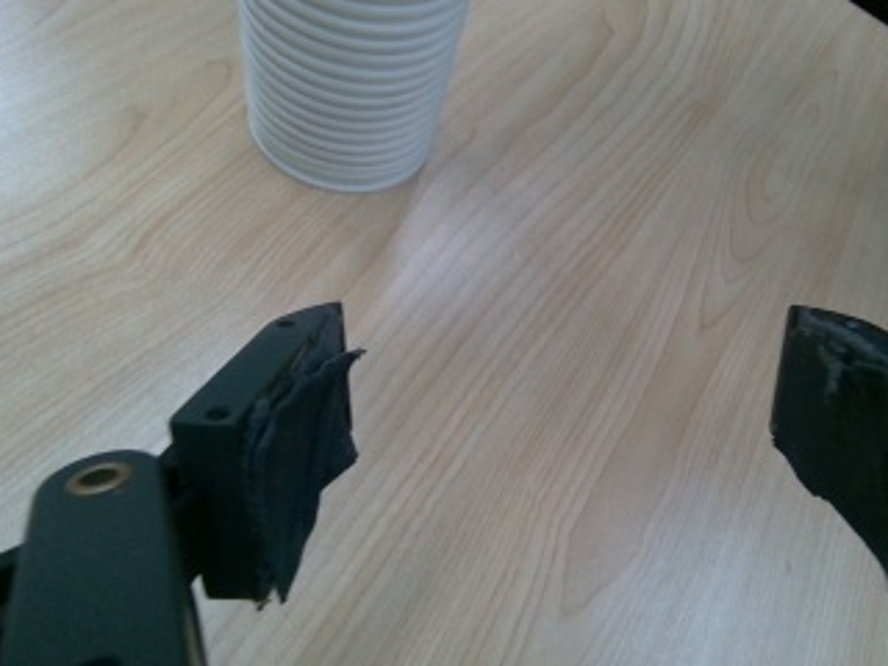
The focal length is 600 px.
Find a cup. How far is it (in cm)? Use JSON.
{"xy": [348, 59], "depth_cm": 17.7}
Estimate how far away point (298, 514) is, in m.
0.081
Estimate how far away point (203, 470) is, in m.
0.067
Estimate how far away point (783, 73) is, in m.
0.362
